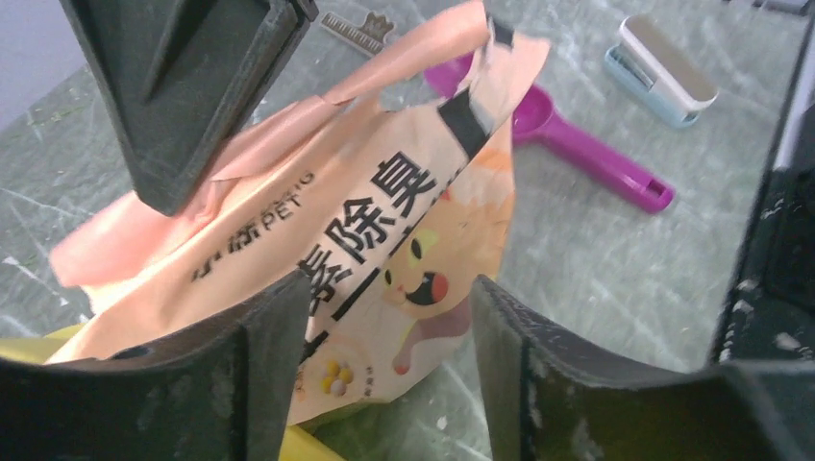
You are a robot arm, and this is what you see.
As viewed by the camera, the magenta scoop at 538,125 sits, relative to the gripper fingers, on the right.
To reach the magenta scoop at 538,125, the bag at 324,186 would have to move horizontally in the image, toward the right.
Judged by distance to the camera, the bag at 324,186 versus the magenta scoop at 538,125 is closer.
